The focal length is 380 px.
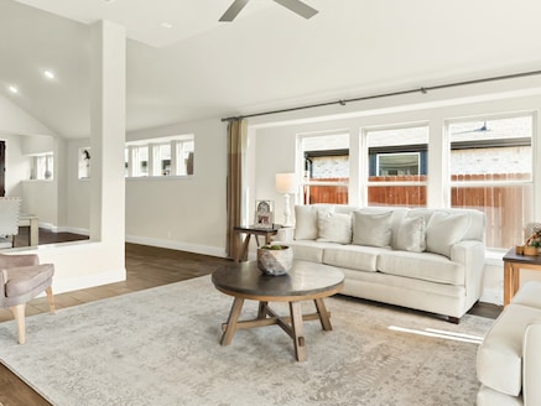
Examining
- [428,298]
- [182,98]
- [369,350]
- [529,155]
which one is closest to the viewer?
[369,350]

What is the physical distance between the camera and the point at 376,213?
427 cm

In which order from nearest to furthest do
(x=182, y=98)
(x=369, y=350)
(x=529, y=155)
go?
(x=369, y=350) < (x=529, y=155) < (x=182, y=98)

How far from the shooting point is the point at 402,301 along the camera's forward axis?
347 cm

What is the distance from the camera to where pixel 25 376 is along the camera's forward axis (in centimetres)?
224

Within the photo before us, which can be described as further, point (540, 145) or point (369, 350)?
point (540, 145)

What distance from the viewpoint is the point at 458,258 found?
324 cm

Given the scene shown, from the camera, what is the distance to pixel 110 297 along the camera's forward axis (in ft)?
12.8

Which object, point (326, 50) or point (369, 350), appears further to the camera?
point (326, 50)

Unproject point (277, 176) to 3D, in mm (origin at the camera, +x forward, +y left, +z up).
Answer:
(5478, -115, 380)

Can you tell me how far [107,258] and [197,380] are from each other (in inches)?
108

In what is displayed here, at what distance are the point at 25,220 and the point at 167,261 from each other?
1.92m

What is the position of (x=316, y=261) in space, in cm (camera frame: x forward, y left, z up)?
(413, -51, -65)

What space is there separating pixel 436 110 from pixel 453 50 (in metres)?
0.82

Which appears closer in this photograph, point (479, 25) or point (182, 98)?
point (479, 25)

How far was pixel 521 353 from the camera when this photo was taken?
4.63 ft

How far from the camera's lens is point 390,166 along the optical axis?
5.04 metres

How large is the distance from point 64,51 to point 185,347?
5.17m

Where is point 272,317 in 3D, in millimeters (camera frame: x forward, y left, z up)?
(2919, -23, -894)

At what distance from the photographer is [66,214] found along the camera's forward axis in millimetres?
9440

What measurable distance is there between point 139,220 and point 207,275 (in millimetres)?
3581

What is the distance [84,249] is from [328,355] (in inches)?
120

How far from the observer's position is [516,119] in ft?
13.3
